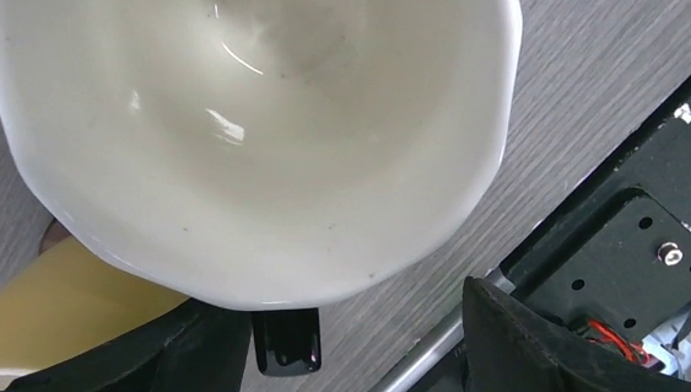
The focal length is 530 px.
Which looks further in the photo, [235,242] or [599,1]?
[599,1]

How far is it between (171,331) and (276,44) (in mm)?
122

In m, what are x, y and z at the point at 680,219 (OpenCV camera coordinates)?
(0.153, 0.011, 0.235)

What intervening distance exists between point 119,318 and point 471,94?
11.0 centimetres

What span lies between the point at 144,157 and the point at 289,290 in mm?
38

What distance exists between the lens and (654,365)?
10.73 inches

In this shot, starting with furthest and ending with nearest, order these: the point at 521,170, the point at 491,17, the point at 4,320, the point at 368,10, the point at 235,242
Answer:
the point at 521,170, the point at 368,10, the point at 4,320, the point at 235,242, the point at 491,17

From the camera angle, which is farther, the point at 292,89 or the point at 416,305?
the point at 416,305

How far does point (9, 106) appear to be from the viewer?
8.1cm

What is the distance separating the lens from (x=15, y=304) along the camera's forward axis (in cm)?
14.6

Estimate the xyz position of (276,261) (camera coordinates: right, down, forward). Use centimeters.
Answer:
(-1.3, 1.2, 10.0)

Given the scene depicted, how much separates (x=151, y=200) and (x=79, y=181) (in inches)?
0.52

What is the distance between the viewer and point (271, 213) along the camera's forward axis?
0.11 m

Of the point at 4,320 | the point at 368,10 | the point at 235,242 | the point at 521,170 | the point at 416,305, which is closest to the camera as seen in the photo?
the point at 235,242

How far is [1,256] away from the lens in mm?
230

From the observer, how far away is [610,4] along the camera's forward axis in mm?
197

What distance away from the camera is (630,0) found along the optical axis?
196mm

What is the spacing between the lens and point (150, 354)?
8.6 cm

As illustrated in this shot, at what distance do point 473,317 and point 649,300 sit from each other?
0.569ft

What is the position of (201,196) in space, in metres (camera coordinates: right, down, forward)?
(-0.028, 0.000, 0.105)

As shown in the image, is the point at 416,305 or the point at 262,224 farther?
the point at 416,305

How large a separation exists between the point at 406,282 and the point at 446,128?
15.7 centimetres

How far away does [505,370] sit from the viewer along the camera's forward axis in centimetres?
9.7
